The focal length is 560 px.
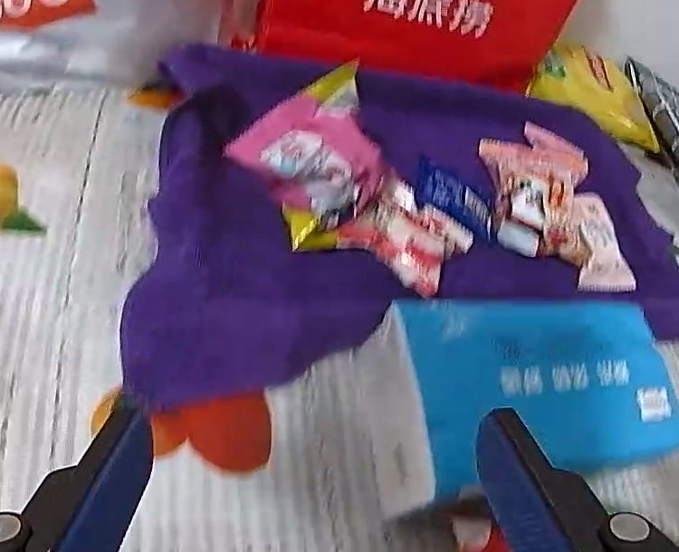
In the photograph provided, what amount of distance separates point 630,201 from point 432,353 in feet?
0.880

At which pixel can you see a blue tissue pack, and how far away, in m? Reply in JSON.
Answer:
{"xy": [541, 394], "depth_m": 0.228}

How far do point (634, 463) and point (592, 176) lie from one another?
0.850 feet

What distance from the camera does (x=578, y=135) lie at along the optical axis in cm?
43.8

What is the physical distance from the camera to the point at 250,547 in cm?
21.7

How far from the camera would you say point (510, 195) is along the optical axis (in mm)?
343

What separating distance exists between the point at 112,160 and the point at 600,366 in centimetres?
30.1

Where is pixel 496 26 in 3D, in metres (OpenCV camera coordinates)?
(0.121, -0.189, 0.383)

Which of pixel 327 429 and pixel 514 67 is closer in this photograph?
pixel 327 429

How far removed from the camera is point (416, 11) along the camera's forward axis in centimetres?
37.2

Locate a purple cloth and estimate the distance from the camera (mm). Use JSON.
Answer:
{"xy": [225, 313], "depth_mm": 241}

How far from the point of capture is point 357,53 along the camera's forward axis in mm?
398

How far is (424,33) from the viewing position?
0.387 meters

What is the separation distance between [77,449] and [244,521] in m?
0.081

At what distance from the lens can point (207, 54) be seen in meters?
0.348

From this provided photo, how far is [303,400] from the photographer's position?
26.5 centimetres

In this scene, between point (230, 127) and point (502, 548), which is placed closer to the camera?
point (502, 548)

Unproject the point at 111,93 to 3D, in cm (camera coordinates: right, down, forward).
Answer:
(-16.1, -13.0, 35.9)

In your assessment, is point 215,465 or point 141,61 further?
point 141,61
